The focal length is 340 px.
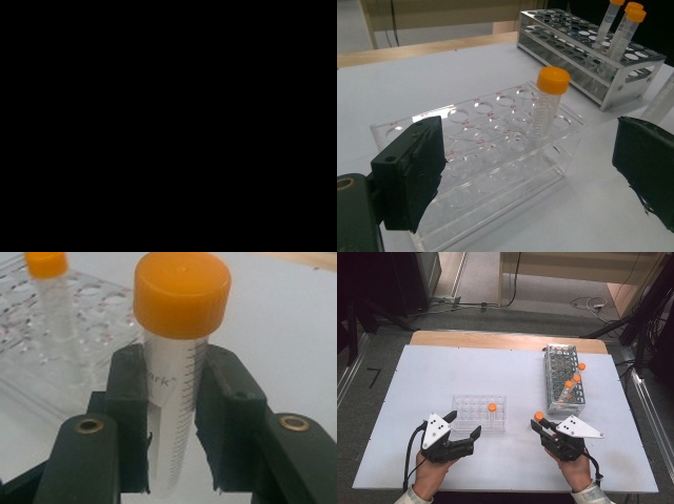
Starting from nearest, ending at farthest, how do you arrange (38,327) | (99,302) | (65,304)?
(65,304) < (38,327) < (99,302)

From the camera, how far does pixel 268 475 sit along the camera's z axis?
7.3 centimetres

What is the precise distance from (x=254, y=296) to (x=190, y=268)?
0.317m

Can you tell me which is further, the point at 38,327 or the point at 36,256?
the point at 38,327

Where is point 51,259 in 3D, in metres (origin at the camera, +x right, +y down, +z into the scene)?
(-0.058, -0.059, 0.164)

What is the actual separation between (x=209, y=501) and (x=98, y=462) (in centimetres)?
15.6

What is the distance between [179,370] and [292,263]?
1.296 feet

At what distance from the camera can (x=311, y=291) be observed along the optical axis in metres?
0.370

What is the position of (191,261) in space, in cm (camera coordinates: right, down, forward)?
(0.5, -2.3, 6.9)

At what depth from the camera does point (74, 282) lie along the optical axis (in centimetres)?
25.6

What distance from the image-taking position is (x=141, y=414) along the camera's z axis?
73 millimetres

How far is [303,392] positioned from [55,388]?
18.5 centimetres

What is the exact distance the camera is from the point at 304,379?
0.900 ft

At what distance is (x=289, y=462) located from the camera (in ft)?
0.204

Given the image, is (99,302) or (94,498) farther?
(99,302)

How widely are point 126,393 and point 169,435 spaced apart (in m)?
0.031

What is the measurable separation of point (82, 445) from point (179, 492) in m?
0.153

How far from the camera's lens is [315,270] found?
1.335ft

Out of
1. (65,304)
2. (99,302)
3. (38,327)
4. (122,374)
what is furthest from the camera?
(99,302)

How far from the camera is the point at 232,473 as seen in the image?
0.081m

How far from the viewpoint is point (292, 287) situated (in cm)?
37.8

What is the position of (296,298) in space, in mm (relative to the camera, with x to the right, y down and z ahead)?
(133, -83, 362)

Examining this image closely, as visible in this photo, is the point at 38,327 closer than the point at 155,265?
No
